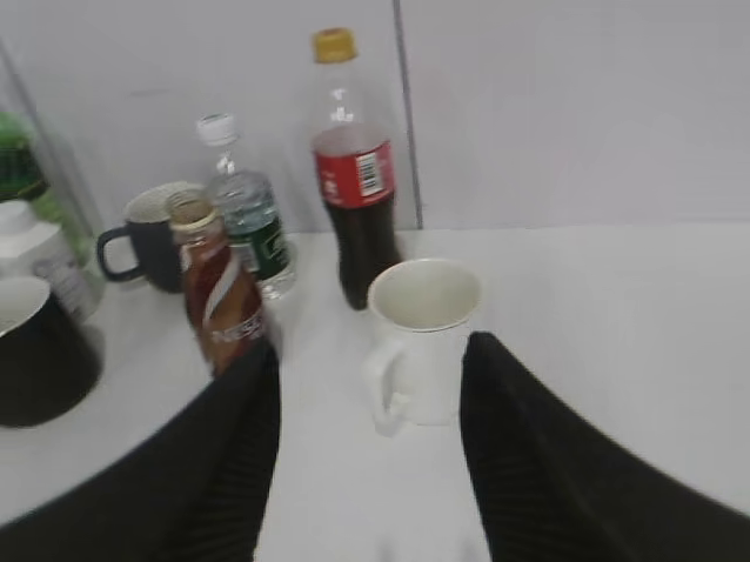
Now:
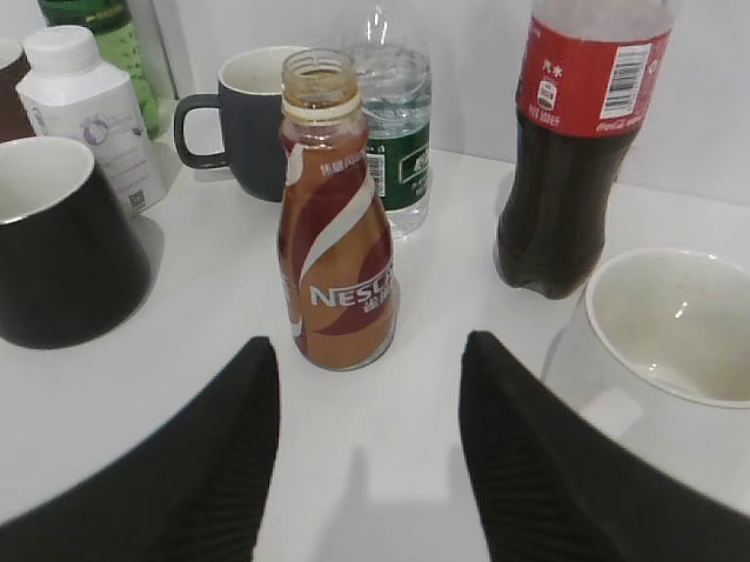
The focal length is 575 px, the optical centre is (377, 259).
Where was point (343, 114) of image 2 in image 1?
[208, 222]
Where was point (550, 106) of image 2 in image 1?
[334, 194]
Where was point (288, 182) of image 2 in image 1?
[183, 270]
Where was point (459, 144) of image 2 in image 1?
[311, 226]
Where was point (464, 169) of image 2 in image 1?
[319, 242]
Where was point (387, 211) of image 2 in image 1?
[263, 278]
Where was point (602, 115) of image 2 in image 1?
[363, 194]
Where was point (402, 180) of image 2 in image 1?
[268, 257]
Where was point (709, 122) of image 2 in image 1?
[459, 180]
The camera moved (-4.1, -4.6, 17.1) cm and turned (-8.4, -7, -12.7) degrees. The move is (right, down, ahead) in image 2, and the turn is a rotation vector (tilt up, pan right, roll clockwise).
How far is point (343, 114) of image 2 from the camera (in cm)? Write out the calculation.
In image 1: (208, 222)
Lens distortion: small
Without the rotation = (208, 222) rotated by (8.4, 7, 12.7) degrees = (300, 110)
Disparity in x = 300 - 343 = -43 px
Pixels from centre = 300 - 377 = -77 px
Depth = (focal length · move right - pixels from centre · move ahead) / disparity = (575 · (-4.1) - (-77) · 17.1) / (-43) = (-2357.5 - (-1316.7)) / (-43) = -1040.8 / (-43) = 24.2 cm
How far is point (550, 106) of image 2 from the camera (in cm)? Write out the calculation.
In image 1: (334, 194)
Lens distortion: small
Without the rotation = (334, 194) rotated by (8.4, 7, 12.7) degrees = (429, 107)
Disparity in x = 429 - 550 = -121 px
Pixels from centre = 429 - 377 = 52 px
Depth = (focal length · move right - pixels from centre · move ahead) / disparity = (575 · (-4.1) - 52 · 17.1) / (-121) = (-2357.5 - 889.2) / (-121) = -3246.7 / (-121) = 26.8 cm
